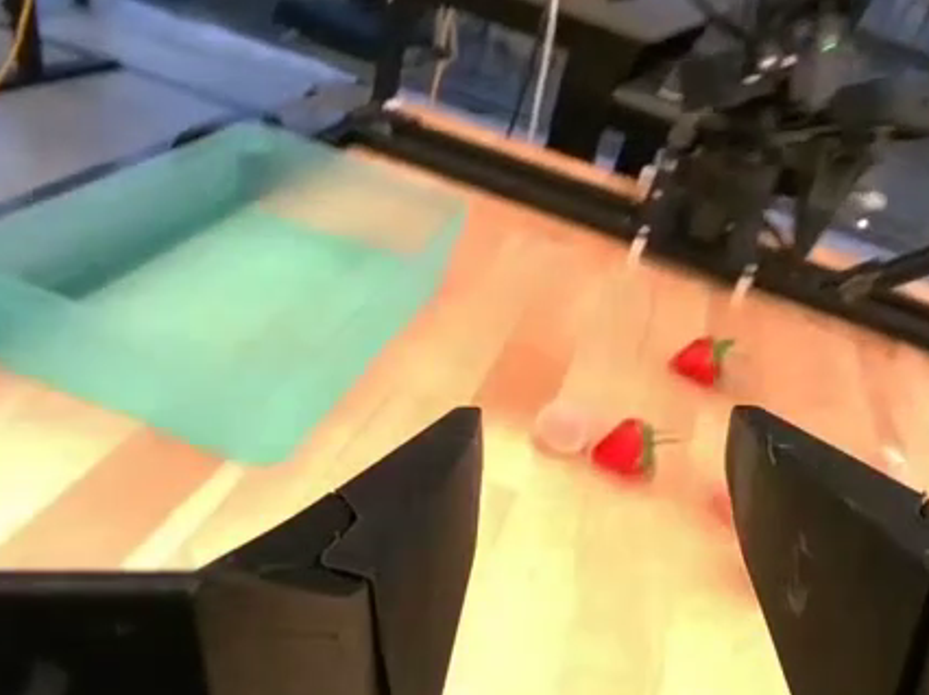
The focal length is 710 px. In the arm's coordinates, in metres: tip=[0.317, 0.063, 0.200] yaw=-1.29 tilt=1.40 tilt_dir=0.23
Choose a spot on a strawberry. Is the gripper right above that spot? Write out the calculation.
Strawberry: pixel (622, 452)
Spot straight below the gripper: below the image
Error right in the image ≈ 0.087 m
Error up in the image ≈ 0.235 m
Image right, in the arm's axes = (cos(yaw), sin(yaw)) = (cos(-1.29), sin(-1.29)) = (0.277, -0.961)
Image up, in the arm's axes = (-sin(yaw), cos(yaw)) = (0.961, 0.277)
Move = error right * image right + error up * image up = 0.087 * (0.277, -0.961) + 0.235 * (0.961, 0.277) = (0.250, -0.019) m
New position = tip + move = (0.317, 0.063) + (0.250, -0.019) = (0.567, 0.044) m
Length of the move = sqrt(0.250^2 + (-0.019)^2) = 0.251 m
Lined up (within 0.02 m)? 0.251 >= 0.02, so no
